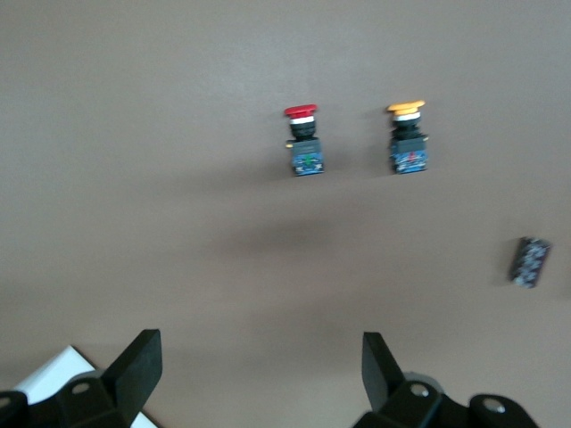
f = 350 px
Depth comparison between point (241, 382) and point (284, 75): which is farther?
point (241, 382)

How far into the scene is point (69, 215), counting from the camera?
about 43.9 cm

Work out how far point (89, 111) is from the camera's viewpoint.
about 40.6 cm

